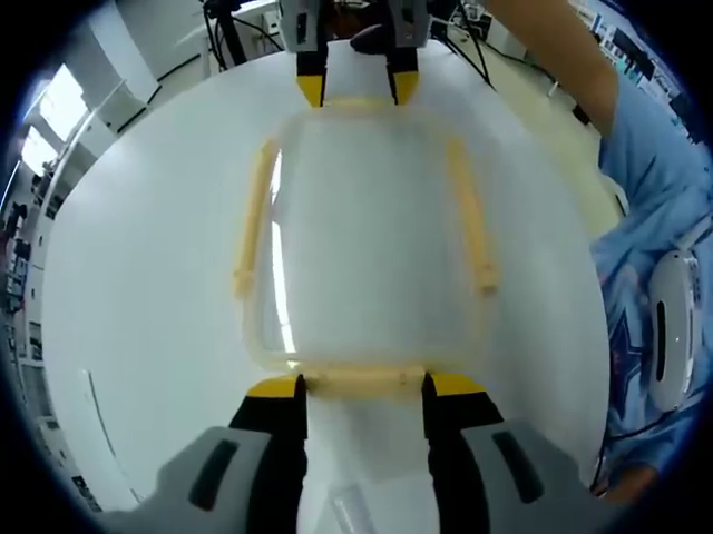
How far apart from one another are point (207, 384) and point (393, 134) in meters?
0.22

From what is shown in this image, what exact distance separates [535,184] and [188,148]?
0.33 meters

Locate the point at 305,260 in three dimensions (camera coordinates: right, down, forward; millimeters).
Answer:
(-33, -3, 135)

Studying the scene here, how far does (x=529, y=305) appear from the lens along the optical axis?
12.3 centimetres

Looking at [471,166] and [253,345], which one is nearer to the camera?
[253,345]

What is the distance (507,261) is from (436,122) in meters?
0.13

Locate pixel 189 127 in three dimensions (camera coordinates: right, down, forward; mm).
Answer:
(-206, -165, 187)

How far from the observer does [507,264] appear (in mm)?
131

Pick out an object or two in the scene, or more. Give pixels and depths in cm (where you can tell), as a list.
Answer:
- end latch (362, 378): 11.2 cm
- white desk (134, 278)
- storage box (362, 238): 13.8 cm
- yellow side latches (253, 217): 14.5 cm
- blue shirt (657, 167)

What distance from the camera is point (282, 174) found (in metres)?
0.15

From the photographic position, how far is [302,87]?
14.1 cm

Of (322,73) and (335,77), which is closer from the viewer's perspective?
(322,73)

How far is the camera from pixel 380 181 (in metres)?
0.15

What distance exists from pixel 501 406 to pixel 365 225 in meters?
0.14

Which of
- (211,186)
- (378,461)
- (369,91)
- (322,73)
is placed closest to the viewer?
(378,461)

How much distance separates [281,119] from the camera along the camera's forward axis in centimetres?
17.3

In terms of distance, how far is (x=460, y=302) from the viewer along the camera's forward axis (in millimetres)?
125

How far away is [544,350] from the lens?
0.372 feet
